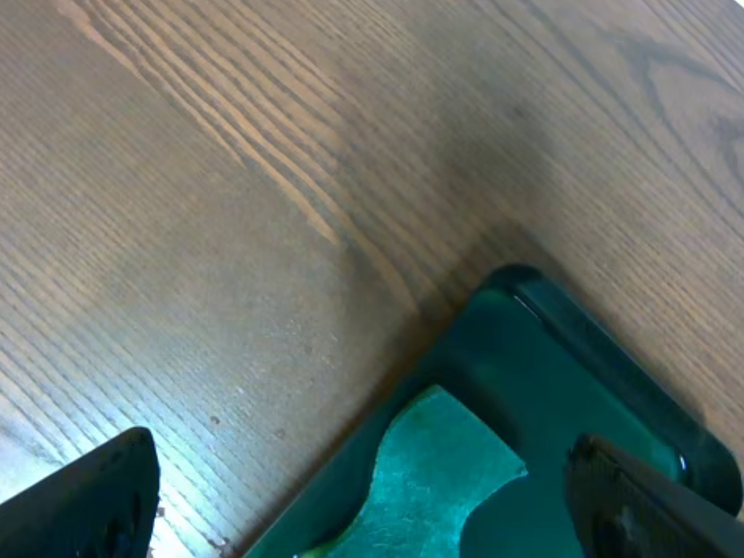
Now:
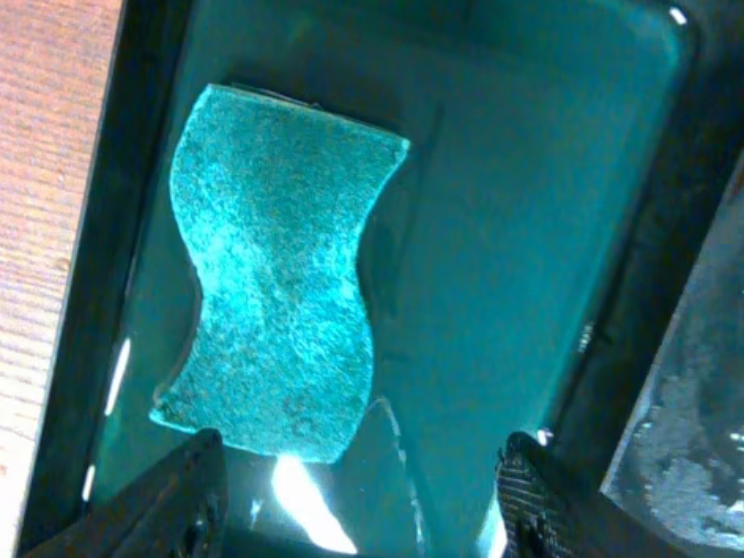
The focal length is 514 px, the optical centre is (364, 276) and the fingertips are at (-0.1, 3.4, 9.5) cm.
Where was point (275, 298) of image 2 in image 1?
[424, 525]
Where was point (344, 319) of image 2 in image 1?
[447, 556]
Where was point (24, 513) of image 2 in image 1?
out of view
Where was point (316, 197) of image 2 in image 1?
[470, 475]
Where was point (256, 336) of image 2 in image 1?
[400, 543]
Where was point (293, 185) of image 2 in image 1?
[463, 462]
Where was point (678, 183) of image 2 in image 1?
out of view
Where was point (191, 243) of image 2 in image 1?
[381, 464]
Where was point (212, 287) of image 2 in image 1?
[379, 497]
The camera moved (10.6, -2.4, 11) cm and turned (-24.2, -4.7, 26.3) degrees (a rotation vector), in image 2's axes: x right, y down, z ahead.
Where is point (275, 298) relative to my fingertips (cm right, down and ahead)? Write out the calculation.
Match in image 1: (424, 525)
Lens distortion: small
With the camera's turn undone = (424, 525) rotated by (24.2, 4.7, -26.3) degrees = (509, 243)
Shift in x = 509 - 275 = 234 px
Pixels from centre = 509 - 364 = 145 px
Depth = (focal length * move right - pixels from centre * move ahead) / shift = (514 * 10.6 - 145 * 11) / 234 = (5448.4 - 1595) / 234 = 3853.4 / 234 = 16.5 cm
Right of the camera = (x - centre x) * depth / focal length = (275 - 364) * 16.5 / 514 = -2.9 cm
Down from the camera = (y - centre y) * depth / focal length = (298 - 276) * 16.5 / 514 = 0.7 cm
From the fingertips = (right, down, depth) - fingertips = (-2.9, 0.7, 16.5) - (-0.1, 3.4, 9.5) = (-2.8, -2.7, 7.0) cm
Would the fingertips close on that exact spot? no
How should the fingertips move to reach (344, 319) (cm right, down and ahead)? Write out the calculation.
Match in image 1: (447, 556)
Lens distortion: small
With the camera's turn undone = (447, 556) rotated by (24.2, 4.7, -26.3) degrees = (539, 258)
Shift in x = 539 - 344 = 195 px
Pixels from centre = 539 - 364 = 175 px
Depth = (focal length * move right - pixels from centre * move ahead) / shift = (514 * 10.6 - 175 * 11) / 195 = (5448.4 - 1925) / 195 = 3523.4 / 195 = 18.1 cm
Right of the camera = (x - centre x) * depth / focal length = (344 - 364) * 18.1 / 514 = -0.7 cm
Down from the camera = (y - centre y) * depth / focal length = (319 - 276) * 18.1 / 514 = 1.5 cm
From the fingertips = (right, down, depth) - fingertips = (-0.7, 1.5, 18.1) - (-0.1, 3.4, 9.5) = (-0.6, -1.9, 8.6) cm
Would the fingertips close on that exact spot? no
